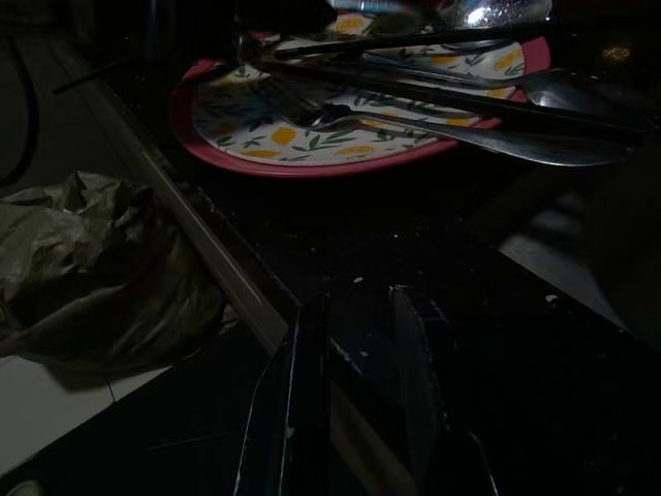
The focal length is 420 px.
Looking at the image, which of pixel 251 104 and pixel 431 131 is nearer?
pixel 431 131

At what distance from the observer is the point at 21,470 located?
774 mm

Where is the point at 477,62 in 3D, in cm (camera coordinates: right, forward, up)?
(8.2, 23.0, 9.8)

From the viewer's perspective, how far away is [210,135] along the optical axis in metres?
0.221

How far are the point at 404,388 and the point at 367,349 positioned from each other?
0.041 m

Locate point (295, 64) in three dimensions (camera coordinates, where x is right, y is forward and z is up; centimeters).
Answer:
(-2.2, 26.7, 11.2)

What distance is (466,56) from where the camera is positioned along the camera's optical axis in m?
0.238

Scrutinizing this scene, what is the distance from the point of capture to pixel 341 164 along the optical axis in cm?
17.6

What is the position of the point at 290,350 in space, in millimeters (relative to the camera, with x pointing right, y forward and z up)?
(-8, 82, -22)

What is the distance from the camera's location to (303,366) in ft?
0.255

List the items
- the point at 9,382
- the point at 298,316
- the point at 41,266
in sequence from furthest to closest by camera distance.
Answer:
1. the point at 9,382
2. the point at 41,266
3. the point at 298,316

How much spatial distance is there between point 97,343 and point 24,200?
313mm

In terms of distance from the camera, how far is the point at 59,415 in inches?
34.10

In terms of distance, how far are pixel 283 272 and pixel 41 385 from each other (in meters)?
1.031

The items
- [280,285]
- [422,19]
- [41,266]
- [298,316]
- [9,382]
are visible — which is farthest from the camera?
[9,382]

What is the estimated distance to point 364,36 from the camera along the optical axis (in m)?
0.283

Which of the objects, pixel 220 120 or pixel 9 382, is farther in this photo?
pixel 9 382

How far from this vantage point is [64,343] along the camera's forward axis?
0.788m

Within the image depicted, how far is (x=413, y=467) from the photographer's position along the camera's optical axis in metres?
0.072

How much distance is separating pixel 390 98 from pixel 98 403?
0.934m

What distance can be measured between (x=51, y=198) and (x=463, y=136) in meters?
0.876

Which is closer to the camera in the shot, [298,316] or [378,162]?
[298,316]

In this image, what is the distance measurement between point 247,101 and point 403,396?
20.4 cm
